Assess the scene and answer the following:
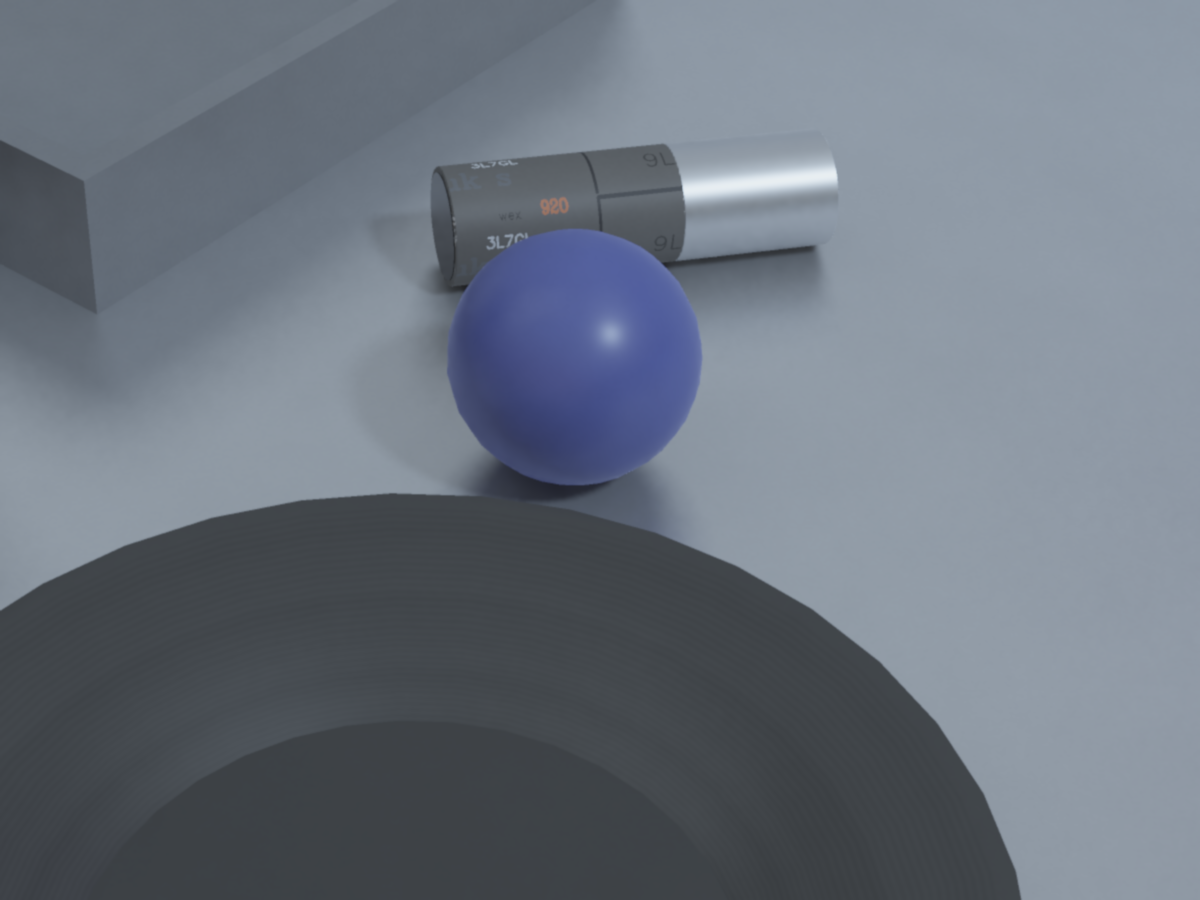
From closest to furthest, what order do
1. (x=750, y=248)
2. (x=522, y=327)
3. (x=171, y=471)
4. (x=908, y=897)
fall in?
(x=908, y=897), (x=522, y=327), (x=171, y=471), (x=750, y=248)

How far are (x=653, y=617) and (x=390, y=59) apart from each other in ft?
0.51

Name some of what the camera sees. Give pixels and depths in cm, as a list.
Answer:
- battery (642,199): 40.7 cm

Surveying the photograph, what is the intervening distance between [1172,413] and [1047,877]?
0.359 ft

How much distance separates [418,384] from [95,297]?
2.29 inches

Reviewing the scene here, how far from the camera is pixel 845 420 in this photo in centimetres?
39.0

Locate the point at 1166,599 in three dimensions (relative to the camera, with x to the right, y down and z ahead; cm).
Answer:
(8.7, 2.3, 36.0)

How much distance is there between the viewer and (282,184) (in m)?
0.43

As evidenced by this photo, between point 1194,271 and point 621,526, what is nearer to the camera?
point 621,526

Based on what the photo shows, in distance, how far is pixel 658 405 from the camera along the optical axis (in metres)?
0.35

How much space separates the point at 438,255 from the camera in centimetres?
41.6

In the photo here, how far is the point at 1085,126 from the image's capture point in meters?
0.47

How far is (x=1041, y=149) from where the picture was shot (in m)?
0.46

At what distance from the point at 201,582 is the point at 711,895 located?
84 millimetres

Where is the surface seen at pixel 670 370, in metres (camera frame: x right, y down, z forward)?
(0.011, -0.012, 0.353)

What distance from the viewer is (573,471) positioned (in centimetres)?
35.8

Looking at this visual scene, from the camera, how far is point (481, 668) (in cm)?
32.9

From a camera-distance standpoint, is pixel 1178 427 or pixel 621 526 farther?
pixel 1178 427
